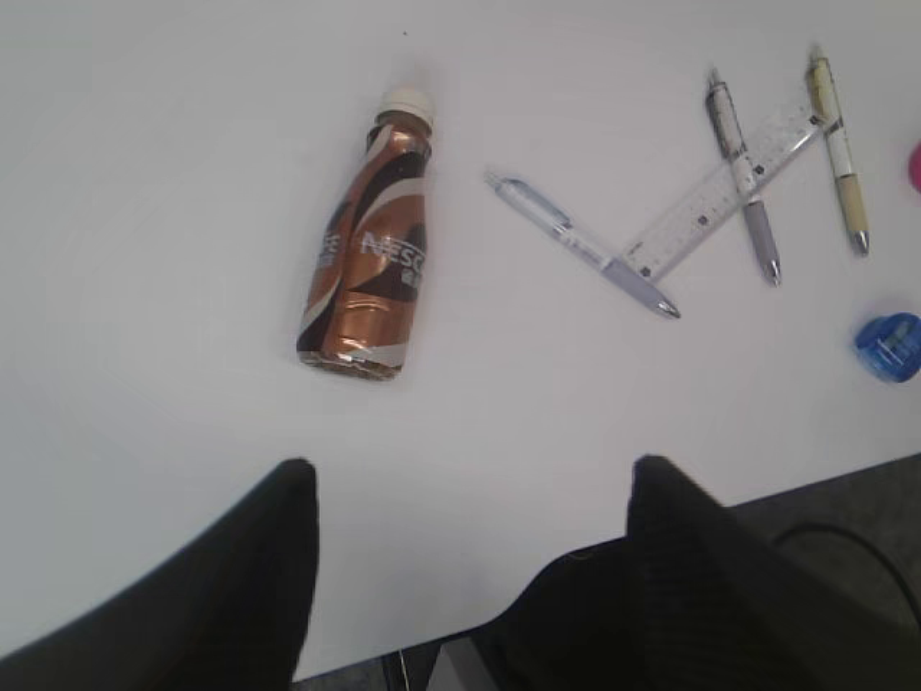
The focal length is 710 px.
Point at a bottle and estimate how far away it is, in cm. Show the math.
Position in the image: (360, 310)
Opposite edges: (330, 220), (424, 242)
Apparent size = √((424 − 330)² + (242 − 220)²) = 97 px
Physical size ≈ 5.1 cm
Depth = focal length × physical size / apparent size = 710 × 5.1 / 97 = 37.3 cm
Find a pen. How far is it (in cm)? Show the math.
Position in the image: (515, 193)
Opposite edges: (488, 171), (678, 317)
Apparent size = √((678 − 488)² + (317 − 171)²) = 240 px
Physical size ≈ 14.8 cm
Depth = focal length × physical size / apparent size = 710 × 14.8 / 240 = 43.8 cm
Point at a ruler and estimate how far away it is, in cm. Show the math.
Position in the image: (785, 136)
Opposite edges: (637, 270), (812, 109)
Apparent size = √((812 − 637)² + (270 − 109)²) = 238 px
Physical size ≈ 15.9 cm
Depth = focal length × physical size / apparent size = 710 × 15.9 / 238 = 47.4 cm
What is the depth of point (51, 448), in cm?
37.9
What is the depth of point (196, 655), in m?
0.070
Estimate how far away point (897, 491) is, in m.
1.401
